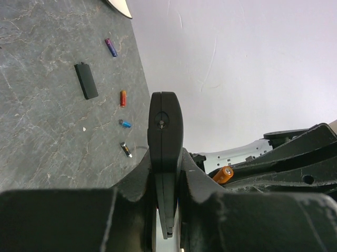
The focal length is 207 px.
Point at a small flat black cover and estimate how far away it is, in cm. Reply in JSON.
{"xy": [86, 80], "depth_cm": 33.7}
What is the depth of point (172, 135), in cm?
7.8
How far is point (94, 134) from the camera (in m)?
0.338
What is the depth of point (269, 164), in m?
0.191
